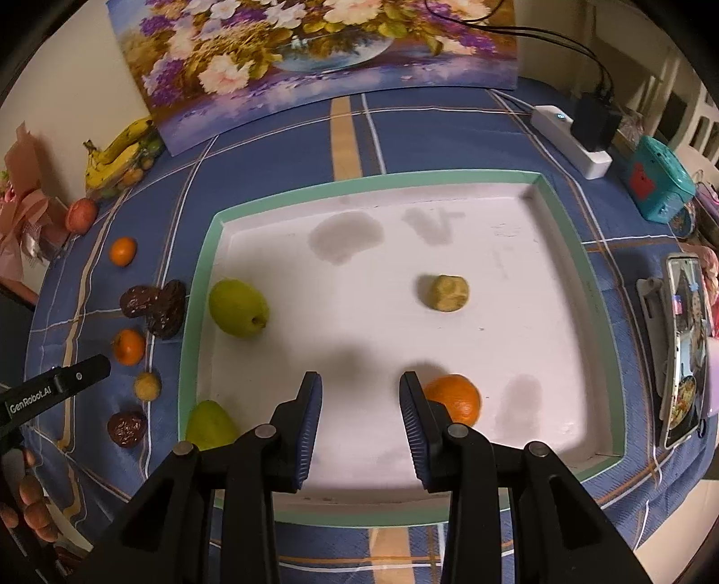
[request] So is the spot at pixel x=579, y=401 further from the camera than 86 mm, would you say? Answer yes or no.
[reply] Yes
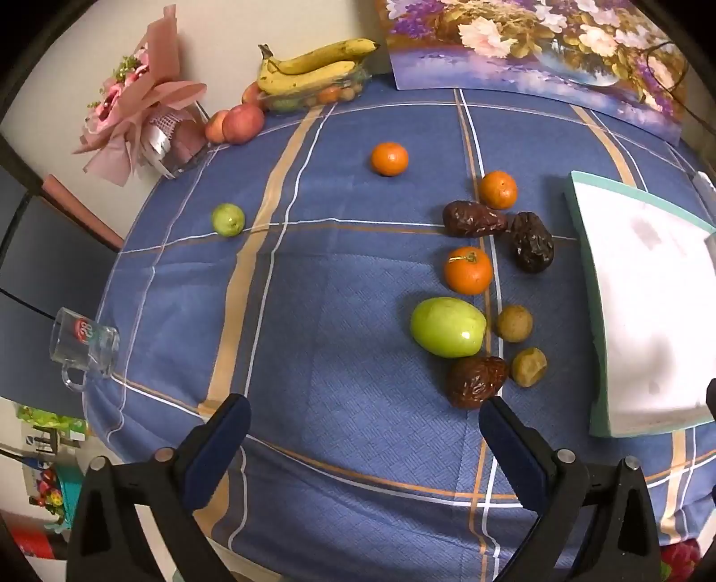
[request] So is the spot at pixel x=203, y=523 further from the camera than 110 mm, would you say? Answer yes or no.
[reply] Yes
